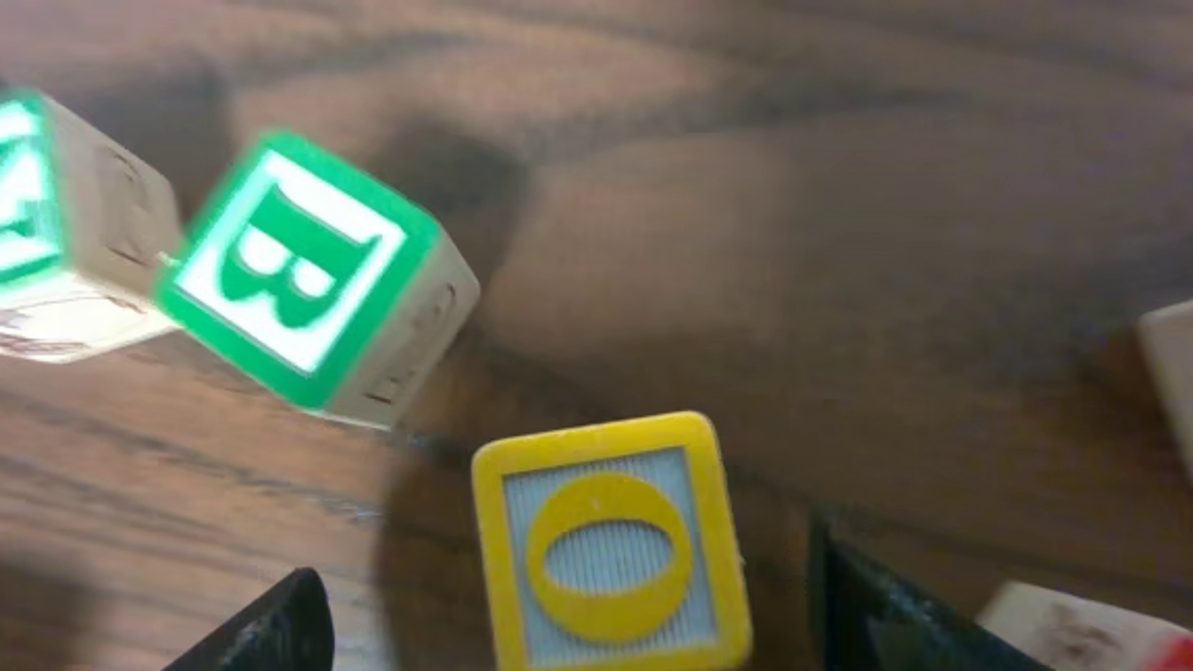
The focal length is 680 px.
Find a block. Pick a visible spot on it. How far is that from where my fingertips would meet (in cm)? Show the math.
Where the fingertips would meet: at (548, 618), depth ≈ 9.5 cm
Block: at (601, 497), depth ≈ 8.0 cm
Forward = object depth - fingertip depth = 8.0 - 9.5 = -1.5 cm
Right of the fingertips ≈ 0.6 cm
Down from the fingertips ≈ -2.0 cm
Distance = √(forward² + right² + down²) = √((-1.5)² + 0.6² + (-2.0)²) = 2.6 cm
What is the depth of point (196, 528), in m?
0.115
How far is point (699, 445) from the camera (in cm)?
8.1
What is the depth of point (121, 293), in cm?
10.3
